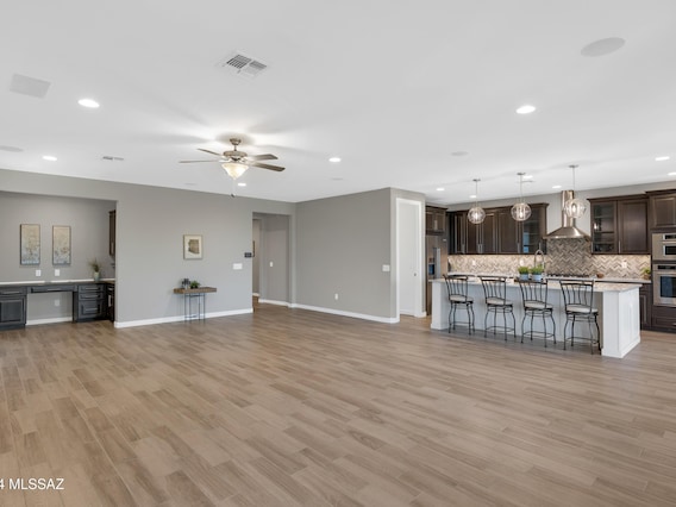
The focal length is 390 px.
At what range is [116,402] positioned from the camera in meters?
3.73

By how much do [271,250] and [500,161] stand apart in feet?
23.4

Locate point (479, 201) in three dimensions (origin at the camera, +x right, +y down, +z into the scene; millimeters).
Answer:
(3653, -1339, 10032)

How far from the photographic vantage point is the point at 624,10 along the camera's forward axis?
7.22 feet

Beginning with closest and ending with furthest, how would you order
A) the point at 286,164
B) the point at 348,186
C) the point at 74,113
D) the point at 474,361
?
the point at 74,113, the point at 474,361, the point at 286,164, the point at 348,186

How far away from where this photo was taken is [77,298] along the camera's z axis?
801cm

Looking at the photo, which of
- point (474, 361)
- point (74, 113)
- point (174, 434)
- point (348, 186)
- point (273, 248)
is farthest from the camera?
point (273, 248)

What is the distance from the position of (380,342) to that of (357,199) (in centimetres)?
362

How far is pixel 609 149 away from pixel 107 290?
9264mm

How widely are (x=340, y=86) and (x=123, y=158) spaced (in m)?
4.00

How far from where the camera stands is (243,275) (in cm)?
937

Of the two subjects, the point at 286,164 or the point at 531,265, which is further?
the point at 531,265

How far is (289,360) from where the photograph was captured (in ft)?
17.0

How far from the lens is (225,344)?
610 cm

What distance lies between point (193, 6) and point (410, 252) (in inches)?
287

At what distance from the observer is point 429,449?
9.19ft

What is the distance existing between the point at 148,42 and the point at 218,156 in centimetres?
252

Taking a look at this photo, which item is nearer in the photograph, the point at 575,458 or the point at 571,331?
the point at 575,458

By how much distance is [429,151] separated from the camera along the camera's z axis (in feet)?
17.4

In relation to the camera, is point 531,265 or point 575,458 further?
point 531,265

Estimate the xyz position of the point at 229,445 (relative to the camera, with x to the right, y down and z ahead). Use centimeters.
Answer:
(-80, 142, 288)

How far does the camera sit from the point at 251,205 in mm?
9551

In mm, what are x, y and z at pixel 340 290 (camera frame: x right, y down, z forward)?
(75, 877, 9109)
